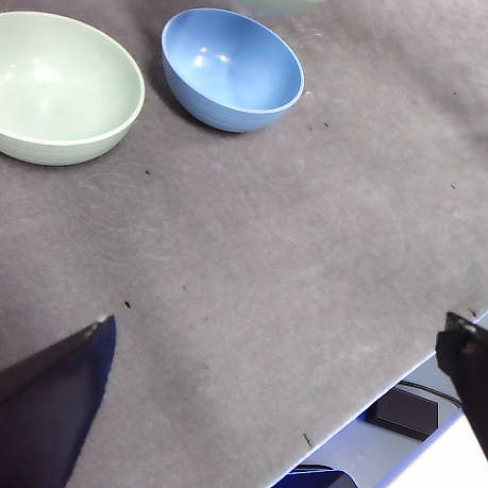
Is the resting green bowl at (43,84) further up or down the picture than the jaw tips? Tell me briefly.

In the picture, the resting green bowl at (43,84) appears further up.

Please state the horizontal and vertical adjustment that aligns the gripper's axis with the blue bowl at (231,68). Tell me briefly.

You'd move 5.0cm to the left and 5.7cm up.

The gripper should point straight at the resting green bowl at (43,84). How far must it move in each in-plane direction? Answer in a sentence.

The lateral and vertical move bringing the gripper in line with the resting green bowl at (43,84) is 19.6cm to the left and 4.7cm up.

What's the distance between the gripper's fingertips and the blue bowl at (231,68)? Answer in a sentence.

From the end effector fingertips to the blue bowl at (231,68) it is 42.0cm.

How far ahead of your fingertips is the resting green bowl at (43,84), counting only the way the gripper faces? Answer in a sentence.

Measured along the approach axis, the fingertips are short of the resting green bowl at (43,84) by 30.5cm.

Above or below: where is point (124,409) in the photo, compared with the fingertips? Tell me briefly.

Point (124,409) appears below the fingertips in the photo.

